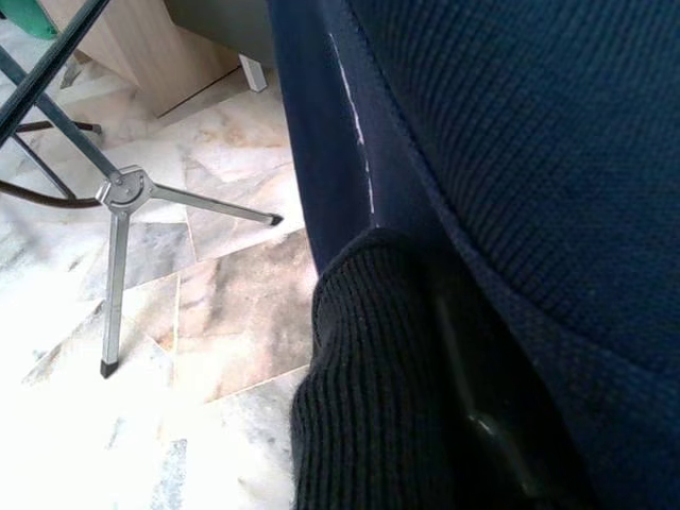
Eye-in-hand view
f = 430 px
### depth from camera for the point at 181,396
77.1 centimeters

### ok so the point at 452,341 and the point at 165,330, which one is further away from the camera in this shot
the point at 165,330

### Check whether the distance from the camera to the point at 100,345 exceeds 40 centimeters. Answer yes or no.
yes

### What's the depth of the point at 271,210 in this frame?
100.0 centimeters

### Does the point at 248,233 or the point at 163,98 sit farther from the camera?
the point at 163,98

### How far is the point at 181,396 from the point at 163,98?
89.3 centimeters

